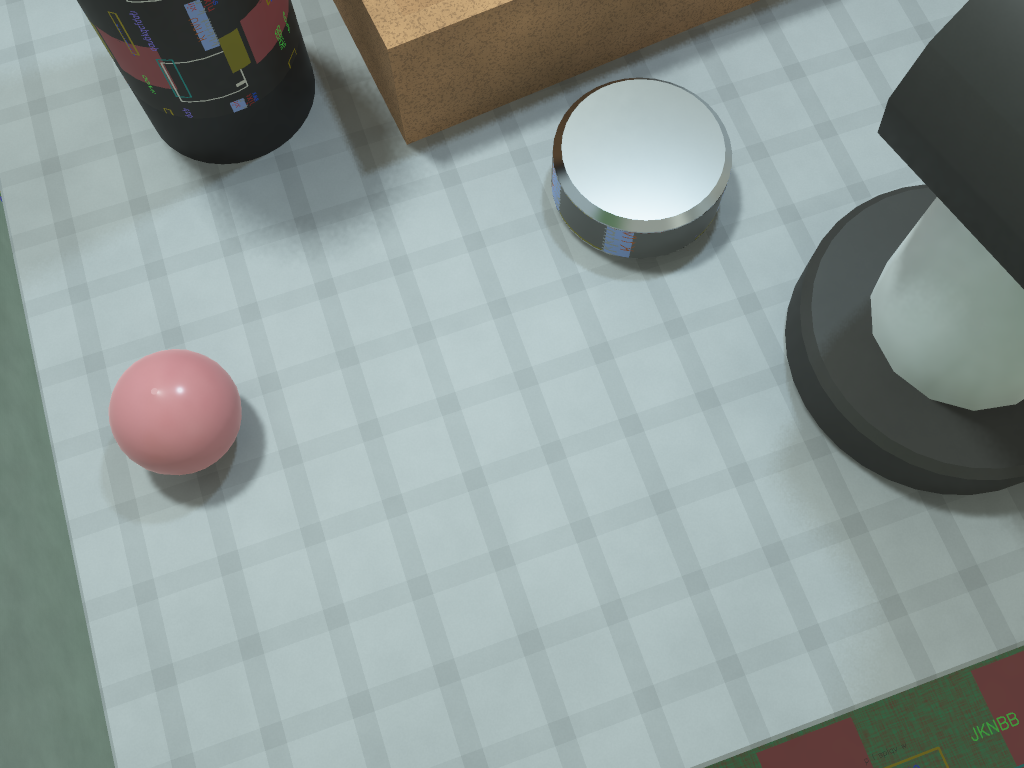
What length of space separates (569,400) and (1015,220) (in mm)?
214

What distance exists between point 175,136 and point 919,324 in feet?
1.171

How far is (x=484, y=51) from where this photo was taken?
470mm

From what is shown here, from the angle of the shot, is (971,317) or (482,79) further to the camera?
(482,79)

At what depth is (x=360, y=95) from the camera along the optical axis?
520 mm

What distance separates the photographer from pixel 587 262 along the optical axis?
48.6 centimetres

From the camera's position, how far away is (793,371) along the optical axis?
45.7 centimetres

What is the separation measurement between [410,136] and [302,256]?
83mm

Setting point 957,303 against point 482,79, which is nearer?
point 957,303

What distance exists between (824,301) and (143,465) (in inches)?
11.96

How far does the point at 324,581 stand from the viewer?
0.435 metres

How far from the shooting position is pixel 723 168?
462 millimetres

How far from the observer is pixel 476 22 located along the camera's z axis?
0.449 meters

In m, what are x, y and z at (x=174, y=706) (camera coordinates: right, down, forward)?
(-0.142, 0.136, 0.418)

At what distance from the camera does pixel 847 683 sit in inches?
16.46

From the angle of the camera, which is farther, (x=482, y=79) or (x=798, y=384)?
(x=482, y=79)

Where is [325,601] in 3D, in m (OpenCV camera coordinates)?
(-0.081, 0.095, 0.432)
